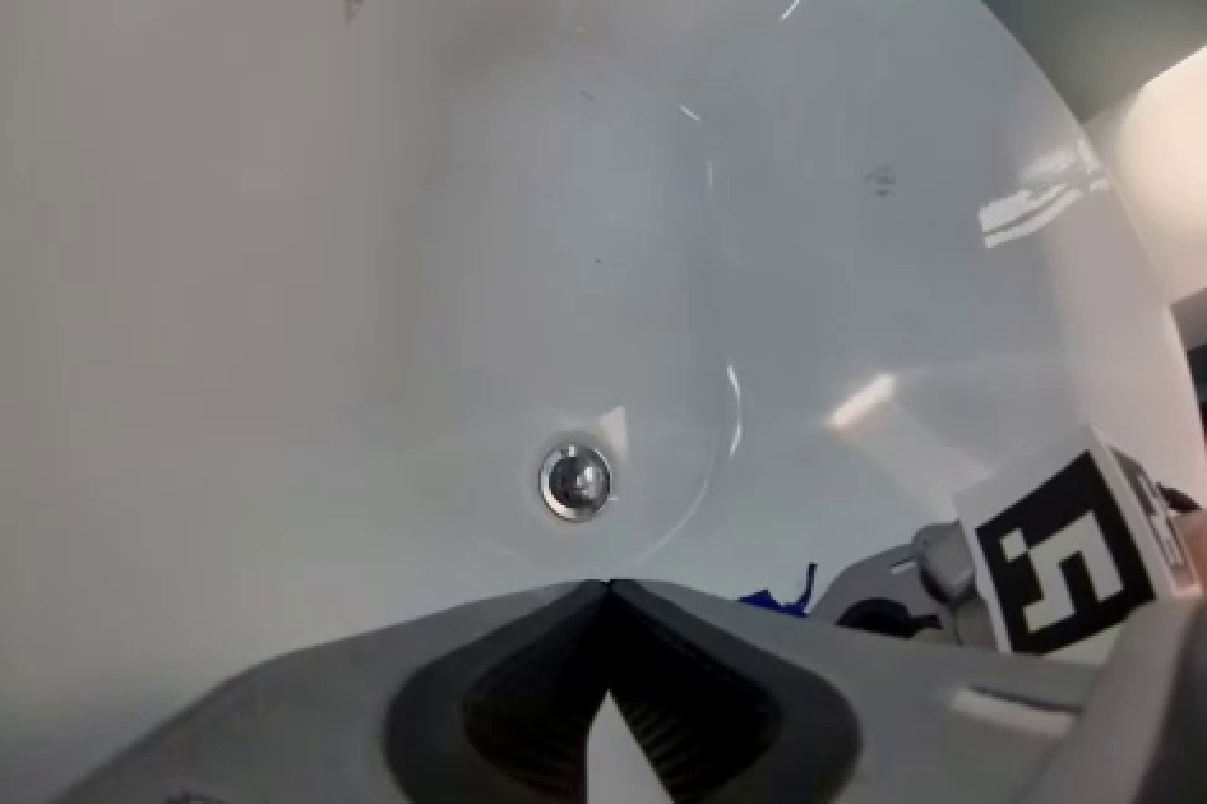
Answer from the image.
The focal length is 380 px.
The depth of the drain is 0.346 meters.
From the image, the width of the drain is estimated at 0.066 meters.
